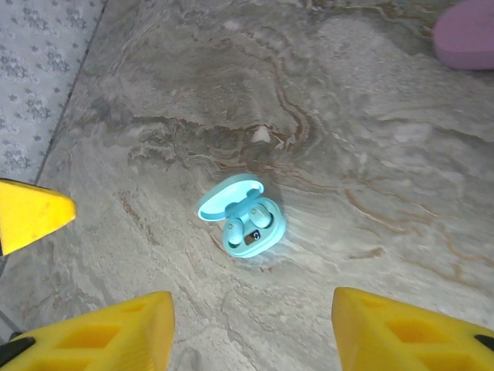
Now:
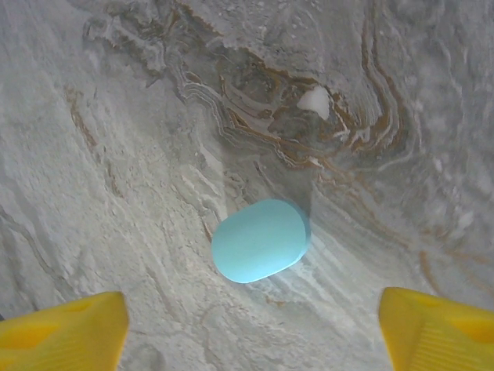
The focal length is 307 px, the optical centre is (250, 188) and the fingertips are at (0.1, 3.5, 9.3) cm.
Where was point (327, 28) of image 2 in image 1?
[258, 97]
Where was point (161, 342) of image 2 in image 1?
[196, 341]
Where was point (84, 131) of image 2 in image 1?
[132, 213]
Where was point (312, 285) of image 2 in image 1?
[287, 244]
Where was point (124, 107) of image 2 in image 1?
[154, 188]
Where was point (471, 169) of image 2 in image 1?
[355, 130]
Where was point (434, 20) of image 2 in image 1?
[309, 69]
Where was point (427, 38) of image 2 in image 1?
[308, 78]
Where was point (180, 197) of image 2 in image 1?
[194, 226]
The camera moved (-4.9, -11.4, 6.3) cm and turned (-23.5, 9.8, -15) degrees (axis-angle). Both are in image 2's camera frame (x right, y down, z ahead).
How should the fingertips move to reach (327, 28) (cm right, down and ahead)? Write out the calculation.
Same point in image 1: (258, 97)
Lens distortion: small
Without the rotation = (258, 97) rotated by (23.5, -9.8, 15) degrees = (249, -70)
Parallax in y = -70 - 28 = -98 px
Pixels from centre = -70 - 188 = -258 px
Depth = (focal length * move down - pixels from centre * move ahead) / parallax = (307 * (-11.4) - (-258) * 6.3) / (-98) = (-3499.8 - (-1625.4)) / (-98) = -1874.4 / (-98) = 19.1 cm
Right of the camera ~ 4.9 cm
Down from the camera ~ -10.1 cm
From the fingertips = (right, down, depth) - fingertips = (4.9, -10.1, 19.1) - (0.1, 3.5, 9.3) = (4.8, -13.6, 9.8) cm
Between the fingers? no
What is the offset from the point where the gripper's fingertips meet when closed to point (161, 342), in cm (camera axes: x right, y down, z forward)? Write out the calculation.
Same point in image 1: (196, 341)
Lens distortion: small
Without the rotation = (196, 341) rotated by (23.5, -9.8, 15) degrees = (127, 185)
Parallax in y = 185 - 342 = -157 px
Pixels from centre = 185 - 188 = -3 px
Depth = (focal length * move down - pixels from centre * move ahead) / parallax = (307 * (-11.4) - (-3) * 6.3) / (-157) = (-3499.8 - (-18.9)) / (-157) = -3480.9 / (-157) = 22.2 cm
Right of the camera = (x - centre x) * depth / focal length = (161 - 250) * 22.2 / 307 = -6.4 cm
Down from the camera = (y - centre y) * depth / focal length = (342 - 188) * 22.2 / 307 = 11.1 cm
From the fingertips = (right, down, depth) - fingertips = (-6.4, 11.1, 22.2) - (0.1, 3.5, 9.3) = (-6.5, 7.6, 12.9) cm
Between the fingers? no
